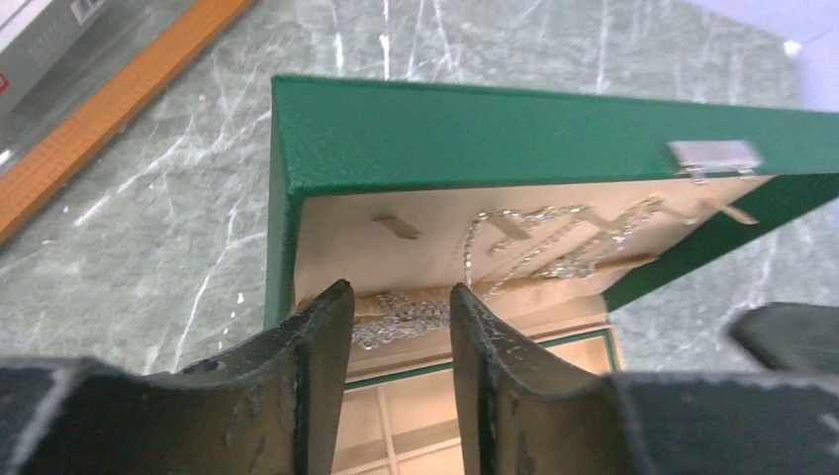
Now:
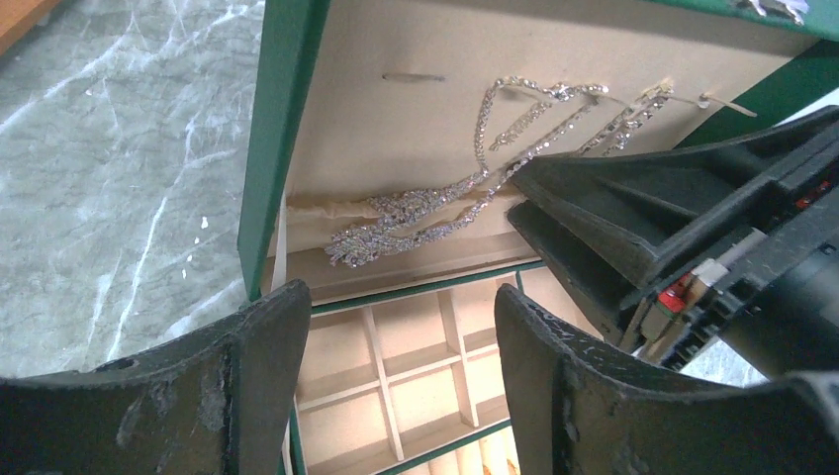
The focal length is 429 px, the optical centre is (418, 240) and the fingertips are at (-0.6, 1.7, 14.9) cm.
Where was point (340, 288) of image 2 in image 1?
[358, 367]
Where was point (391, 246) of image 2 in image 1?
[401, 333]
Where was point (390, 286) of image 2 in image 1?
[400, 366]
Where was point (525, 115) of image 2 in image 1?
[514, 232]
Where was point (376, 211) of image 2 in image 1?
[382, 309]
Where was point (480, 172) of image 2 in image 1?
[481, 270]
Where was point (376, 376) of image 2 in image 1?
[386, 452]
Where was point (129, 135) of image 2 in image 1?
[181, 221]
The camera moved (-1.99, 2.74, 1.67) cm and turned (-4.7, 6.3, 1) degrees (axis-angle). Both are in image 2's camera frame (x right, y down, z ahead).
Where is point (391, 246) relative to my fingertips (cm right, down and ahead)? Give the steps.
Match in image 1: (401, 333)
Lens distortion: small
Without the rotation = (401, 333) rotated by (4.7, -6.3, -1) degrees = (355, 298)
Disparity in y = 298 - 246 = 52 px
Pixels from centre = 298 - 240 = 58 px
Depth = (focal length · move down - pixels from centre · move ahead) / disparity = (429 · 2.74 - 58 · 1.67) / 52 = (1175.46 - 96.86) / 52 = 1078.6 / 52 = 20.7 cm
Right of the camera = (x - centre x) · depth / focal length = (391 - 418) · 20.7 / 429 = -1.3 cm
Down from the camera = (y - centre y) · depth / focal length = (246 - 240) · 20.7 / 429 = 0.3 cm
From the fingertips = (right, down, depth) - fingertips = (-1.3, 0.3, 20.7) - (-0.6, 1.7, 14.9) = (-0.7, -1.4, 5.8) cm
Between the fingers? no
